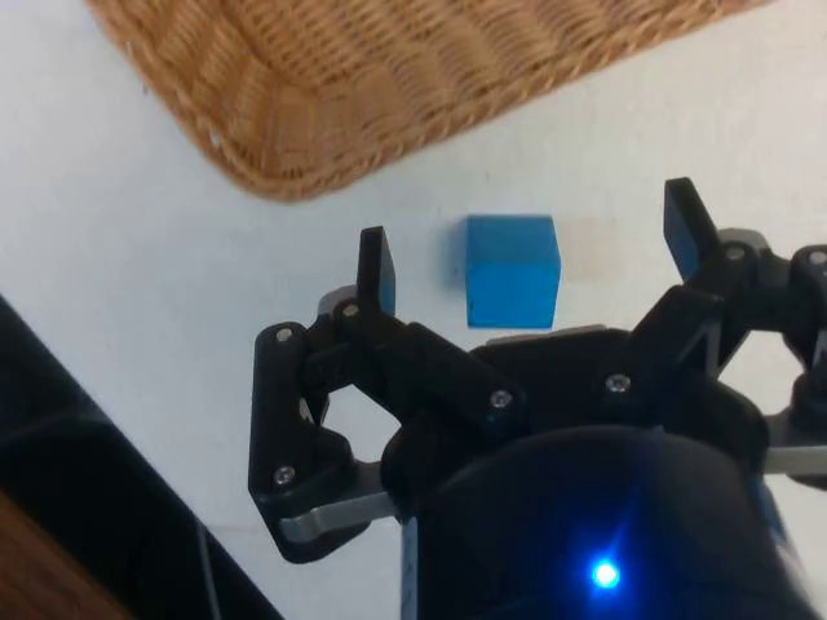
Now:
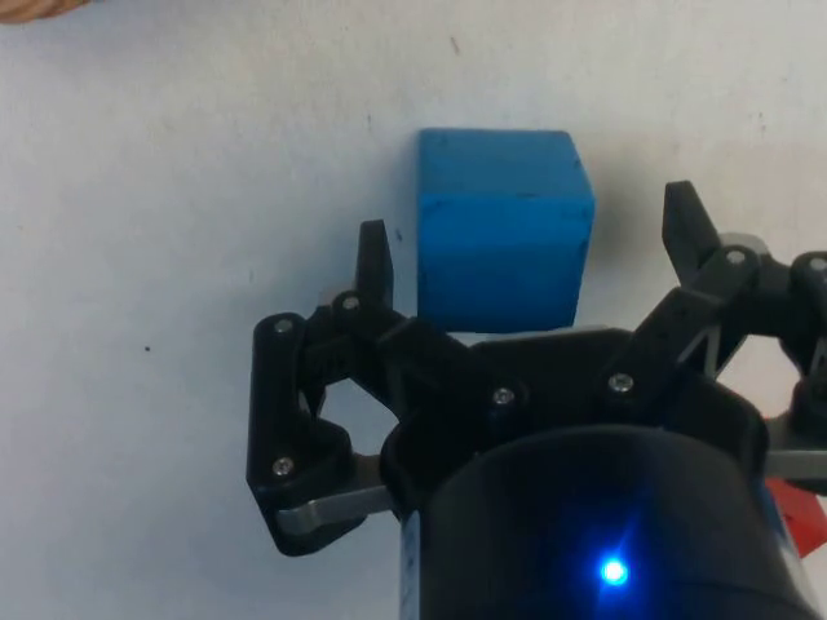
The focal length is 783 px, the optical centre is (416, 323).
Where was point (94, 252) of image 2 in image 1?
[279, 278]
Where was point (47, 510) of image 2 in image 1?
[230, 425]
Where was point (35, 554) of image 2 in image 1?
[219, 453]
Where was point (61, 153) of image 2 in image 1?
[267, 227]
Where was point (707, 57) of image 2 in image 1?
[628, 178]
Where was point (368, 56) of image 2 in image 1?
[440, 179]
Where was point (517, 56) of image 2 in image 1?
[522, 178]
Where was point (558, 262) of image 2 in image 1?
[542, 295]
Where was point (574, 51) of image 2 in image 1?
[553, 176]
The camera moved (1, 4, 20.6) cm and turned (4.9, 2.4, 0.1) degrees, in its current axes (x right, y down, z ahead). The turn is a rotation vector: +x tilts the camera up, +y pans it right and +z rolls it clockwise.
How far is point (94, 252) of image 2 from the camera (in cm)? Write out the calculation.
Match in image 1: (279, 278)
Lens distortion: small
With the camera's turn undone = (279, 278) rotated by (-4.9, -2.4, -0.1) degrees = (245, 345)
Shift in x = 245 − 94 = 151 px
Pixels from centre = 245 − 416 = -171 px
Depth = (focal length × move right − pixels from centre × move ahead) / shift = (783 × 1 − (-171) × 20.6) / 151 = (783 − (-3522.6)) / 151 = 4305.6 / 151 = 28.5 cm
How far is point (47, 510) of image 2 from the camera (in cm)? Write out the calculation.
Match in image 1: (230, 425)
Lens distortion: small
With the camera's turn undone = (230, 425) rotated by (-4.9, -2.4, -0.1) degrees = (192, 496)
Shift in x = 192 − 47 = 145 px
Pixels from centre = 192 − 416 = -224 px
Depth = (focal length × move right − pixels from centre × move ahead) / shift = (783 × 1 − (-224) × 20.6) / 145 = (783 − (-4614.4)) / 145 = 5397.4 / 145 = 37.2 cm
